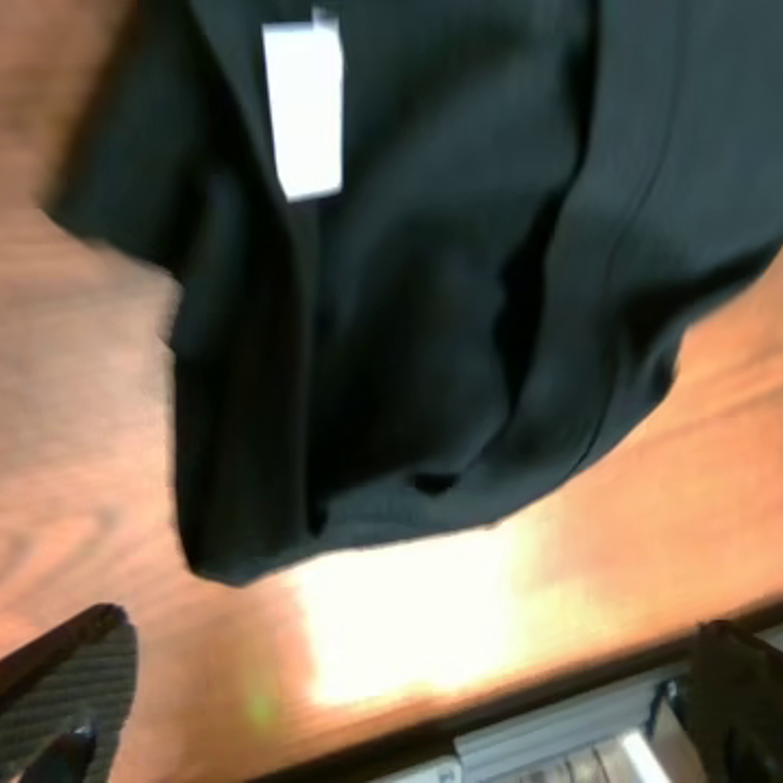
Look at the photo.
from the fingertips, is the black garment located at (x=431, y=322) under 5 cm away No
